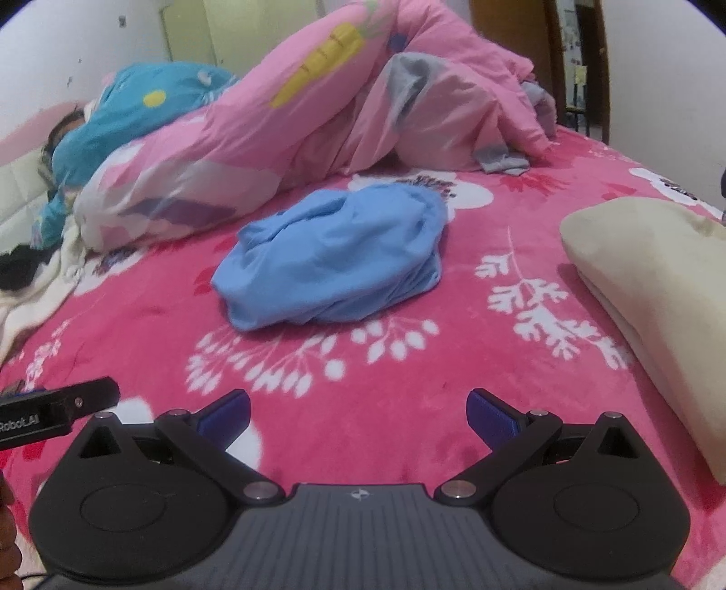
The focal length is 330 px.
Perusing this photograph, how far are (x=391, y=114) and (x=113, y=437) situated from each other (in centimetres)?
56.1

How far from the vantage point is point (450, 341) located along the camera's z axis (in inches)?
8.99

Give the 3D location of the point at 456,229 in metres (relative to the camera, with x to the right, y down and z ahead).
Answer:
(0.109, -0.094, 0.369)

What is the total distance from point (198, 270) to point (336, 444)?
0.334 m

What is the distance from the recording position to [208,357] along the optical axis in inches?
10.51

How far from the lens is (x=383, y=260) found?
9.96 inches

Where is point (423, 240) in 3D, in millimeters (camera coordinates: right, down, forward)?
(52, -59, 271)

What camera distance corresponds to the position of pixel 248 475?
0.061 meters

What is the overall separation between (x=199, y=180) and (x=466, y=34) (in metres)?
0.600

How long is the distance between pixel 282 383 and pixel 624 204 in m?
0.314

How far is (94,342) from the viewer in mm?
313

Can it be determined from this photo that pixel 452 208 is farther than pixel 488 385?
Yes

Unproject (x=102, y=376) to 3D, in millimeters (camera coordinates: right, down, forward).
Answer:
(-262, 65, 267)

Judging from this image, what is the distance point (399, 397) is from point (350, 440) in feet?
0.131

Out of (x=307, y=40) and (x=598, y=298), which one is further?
(x=307, y=40)

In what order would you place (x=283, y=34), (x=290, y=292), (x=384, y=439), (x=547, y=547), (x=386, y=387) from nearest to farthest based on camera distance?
(x=547, y=547) → (x=384, y=439) → (x=386, y=387) → (x=290, y=292) → (x=283, y=34)

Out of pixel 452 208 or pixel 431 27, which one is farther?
pixel 431 27

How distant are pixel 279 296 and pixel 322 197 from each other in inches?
4.10

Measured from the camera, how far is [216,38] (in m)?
1.438

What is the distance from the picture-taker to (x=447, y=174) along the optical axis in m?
0.513

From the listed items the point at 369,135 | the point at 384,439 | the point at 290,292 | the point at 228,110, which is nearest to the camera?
the point at 384,439

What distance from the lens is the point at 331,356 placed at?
24.3 cm

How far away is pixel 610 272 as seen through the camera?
0.190 meters
